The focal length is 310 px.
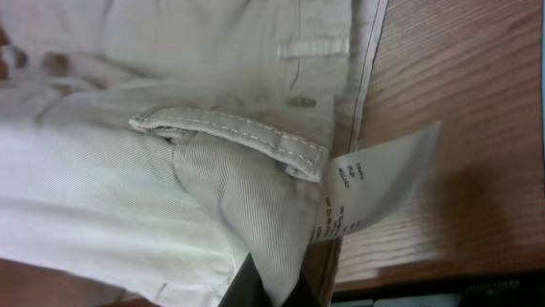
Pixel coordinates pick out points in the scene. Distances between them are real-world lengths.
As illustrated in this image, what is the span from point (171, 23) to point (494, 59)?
0.30 m

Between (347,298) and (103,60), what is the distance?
0.38 metres

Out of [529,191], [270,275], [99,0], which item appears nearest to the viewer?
[270,275]

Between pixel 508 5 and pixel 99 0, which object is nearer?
pixel 508 5

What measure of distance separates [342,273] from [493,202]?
152 millimetres

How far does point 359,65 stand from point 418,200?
134 mm

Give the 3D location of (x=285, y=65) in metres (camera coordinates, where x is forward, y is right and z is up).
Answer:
(0.285, 0.012, 0.080)

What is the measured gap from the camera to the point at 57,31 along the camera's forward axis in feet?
1.29

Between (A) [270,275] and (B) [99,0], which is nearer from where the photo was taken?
(A) [270,275]

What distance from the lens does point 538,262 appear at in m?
0.25

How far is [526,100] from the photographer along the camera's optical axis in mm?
243

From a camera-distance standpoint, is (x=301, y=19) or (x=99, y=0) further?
(x=99, y=0)

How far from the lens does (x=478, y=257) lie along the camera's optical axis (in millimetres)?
274

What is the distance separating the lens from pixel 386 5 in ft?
0.86

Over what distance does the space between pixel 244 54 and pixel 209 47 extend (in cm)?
4.1

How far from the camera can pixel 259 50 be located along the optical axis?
0.958ft

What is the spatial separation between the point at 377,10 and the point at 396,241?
21.3cm

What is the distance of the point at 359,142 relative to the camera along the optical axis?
0.955ft

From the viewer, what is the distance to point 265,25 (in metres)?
0.29

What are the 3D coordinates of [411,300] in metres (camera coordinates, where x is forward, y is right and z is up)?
(0.285, 0.128, -0.135)

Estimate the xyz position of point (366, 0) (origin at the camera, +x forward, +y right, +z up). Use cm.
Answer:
(26.2, 7.9, 12.9)

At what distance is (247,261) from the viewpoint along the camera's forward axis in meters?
0.09

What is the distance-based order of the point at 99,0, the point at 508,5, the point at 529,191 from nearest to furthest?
the point at 508,5, the point at 529,191, the point at 99,0
